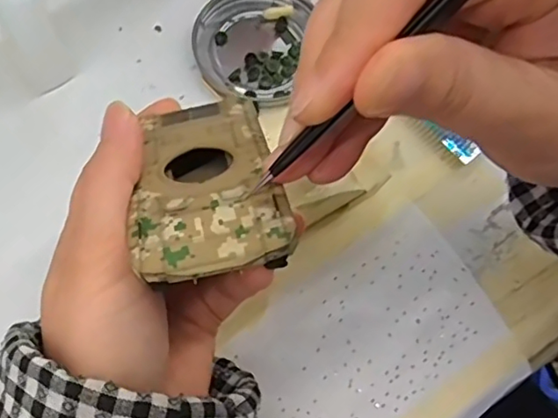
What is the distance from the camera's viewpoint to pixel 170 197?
0.598ft

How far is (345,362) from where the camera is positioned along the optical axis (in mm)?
292

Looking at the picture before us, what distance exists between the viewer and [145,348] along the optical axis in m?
0.166

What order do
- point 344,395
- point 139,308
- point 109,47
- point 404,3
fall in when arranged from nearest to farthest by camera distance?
point 404,3 → point 139,308 → point 344,395 → point 109,47

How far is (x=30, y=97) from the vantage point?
0.323 metres

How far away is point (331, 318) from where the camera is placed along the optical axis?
11.77 inches

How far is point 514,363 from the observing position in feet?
1.003

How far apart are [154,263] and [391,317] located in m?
0.178

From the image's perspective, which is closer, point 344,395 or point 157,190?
point 157,190

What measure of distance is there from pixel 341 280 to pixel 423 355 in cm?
5.7

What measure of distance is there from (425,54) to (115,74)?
24.2 centimetres

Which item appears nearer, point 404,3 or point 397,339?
point 404,3

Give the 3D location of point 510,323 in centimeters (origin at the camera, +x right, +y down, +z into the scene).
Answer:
(11.9, 6.2, 31.3)

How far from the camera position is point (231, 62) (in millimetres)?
352

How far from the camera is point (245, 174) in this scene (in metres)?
0.188

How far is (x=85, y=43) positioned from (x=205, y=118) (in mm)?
165

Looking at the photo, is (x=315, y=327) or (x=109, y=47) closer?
(x=315, y=327)

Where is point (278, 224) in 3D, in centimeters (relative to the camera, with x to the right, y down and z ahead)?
(-0.1, 0.5, 16.8)

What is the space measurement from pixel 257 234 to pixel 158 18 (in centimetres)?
23.7

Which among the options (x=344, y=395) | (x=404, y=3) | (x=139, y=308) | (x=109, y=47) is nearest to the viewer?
(x=404, y=3)

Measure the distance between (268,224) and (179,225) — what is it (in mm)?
27

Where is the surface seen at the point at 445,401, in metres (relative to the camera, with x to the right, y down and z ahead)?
(0.083, 0.098, 0.291)

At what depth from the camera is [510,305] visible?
0.318 metres
